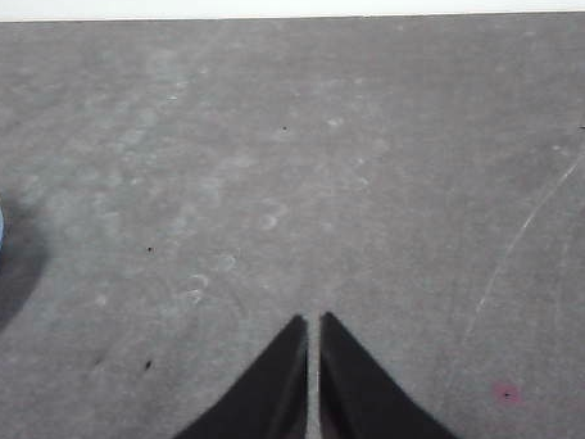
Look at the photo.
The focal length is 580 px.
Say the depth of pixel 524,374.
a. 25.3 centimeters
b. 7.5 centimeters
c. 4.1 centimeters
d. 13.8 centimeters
a.
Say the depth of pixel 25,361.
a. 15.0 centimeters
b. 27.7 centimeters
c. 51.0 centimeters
b.
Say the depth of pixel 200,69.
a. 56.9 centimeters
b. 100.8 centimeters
a.
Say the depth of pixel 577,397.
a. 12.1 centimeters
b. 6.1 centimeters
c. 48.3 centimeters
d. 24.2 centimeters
d.
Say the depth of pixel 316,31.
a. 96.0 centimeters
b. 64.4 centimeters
b.
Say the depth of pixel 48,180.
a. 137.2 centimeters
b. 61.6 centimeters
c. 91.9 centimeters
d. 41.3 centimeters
d.
